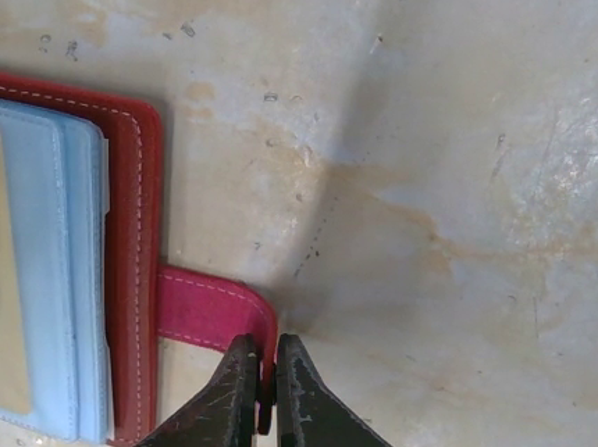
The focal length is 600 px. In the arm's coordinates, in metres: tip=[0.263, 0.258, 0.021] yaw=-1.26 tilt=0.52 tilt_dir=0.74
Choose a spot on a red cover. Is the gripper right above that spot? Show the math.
Red cover: at (198, 307)
Spot straight below the gripper: (277, 332)
Error right in the picture ≈ -0.020 m
Error up in the picture ≈ 0.006 m
Picture right, in the arm's axes = (cos(yaw), sin(yaw)) = (cos(-1.26), sin(-1.26)) = (0.306, -0.952)
Picture up, in the arm's axes = (-sin(yaw), cos(yaw)) = (0.952, 0.306)
Move = error right * picture right + error up * picture up = -0.020 * (0.306, -0.952) + 0.006 * (0.952, 0.306) = (0.000, 0.021) m
Target = tip + move = (0.263, 0.258) + (0.000, 0.021) = (0.263, 0.279) m
Length of the move = sqrt(0.000^2 + 0.021^2) = 0.021 m
Lined up (within 0.02 m)? 0.021 >= 0.02, so no
